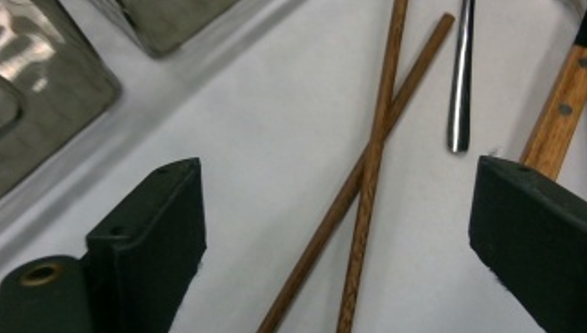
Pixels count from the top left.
Work out which of the spot at pixel (531, 214) and the spot at pixel (459, 240) is closer to the camera. Reply in plain English.

The spot at pixel (531, 214), I think.

Identify whichever of the spot at pixel (538, 180) and the spot at pixel (297, 185) lies farther from the camera. Reply in plain English.

It would be the spot at pixel (297, 185).

How far away does the spot at pixel (238, 300) sit from the point where this was shot? Reply in plain English.

0.158 meters.

Give the depth of the spot at pixel (397, 205) relative to the camera. Reply in plain English.

It's about 0.170 meters away.

